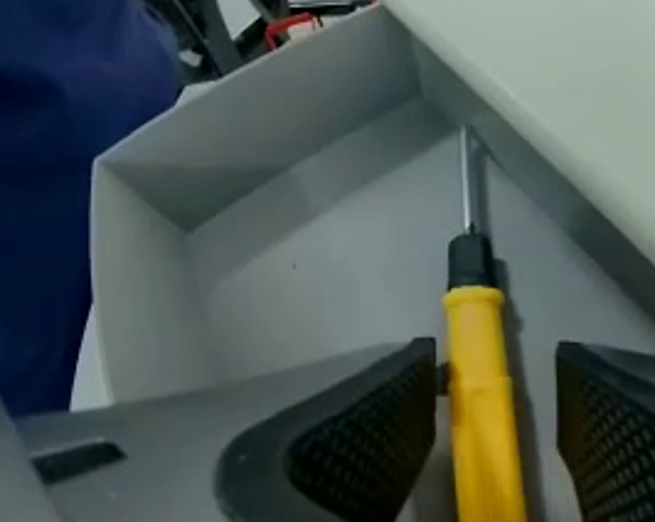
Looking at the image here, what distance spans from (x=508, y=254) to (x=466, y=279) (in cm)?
2.5

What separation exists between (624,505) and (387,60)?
0.591 feet

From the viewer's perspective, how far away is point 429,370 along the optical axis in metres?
0.113

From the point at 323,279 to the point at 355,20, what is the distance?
4.07 inches

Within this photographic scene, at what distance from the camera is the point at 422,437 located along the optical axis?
11.6cm

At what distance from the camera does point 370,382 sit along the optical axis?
96mm

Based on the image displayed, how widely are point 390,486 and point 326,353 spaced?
0.051m

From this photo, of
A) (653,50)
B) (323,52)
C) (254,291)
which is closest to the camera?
(653,50)

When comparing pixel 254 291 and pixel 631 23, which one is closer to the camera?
pixel 631 23

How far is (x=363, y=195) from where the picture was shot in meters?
0.163

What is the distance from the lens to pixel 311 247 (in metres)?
0.162

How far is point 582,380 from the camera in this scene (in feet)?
0.281

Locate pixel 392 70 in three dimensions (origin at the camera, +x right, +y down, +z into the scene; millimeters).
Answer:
(25, -87, 158)

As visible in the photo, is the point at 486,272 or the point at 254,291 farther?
the point at 254,291

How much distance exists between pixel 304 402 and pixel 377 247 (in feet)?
0.256

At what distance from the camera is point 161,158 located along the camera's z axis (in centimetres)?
15.7

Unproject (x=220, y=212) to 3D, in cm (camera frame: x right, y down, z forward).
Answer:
(-5.2, -2.1, 19.0)

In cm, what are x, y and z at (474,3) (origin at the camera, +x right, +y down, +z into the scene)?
(4.5, -9.0, 10.3)

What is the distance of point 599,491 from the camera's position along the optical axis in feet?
0.257

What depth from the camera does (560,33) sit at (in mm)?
85

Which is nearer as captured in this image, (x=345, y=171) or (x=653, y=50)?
(x=653, y=50)

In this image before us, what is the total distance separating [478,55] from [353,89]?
3.06 inches

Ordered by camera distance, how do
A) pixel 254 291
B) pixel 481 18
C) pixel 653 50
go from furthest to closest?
pixel 254 291 > pixel 481 18 > pixel 653 50
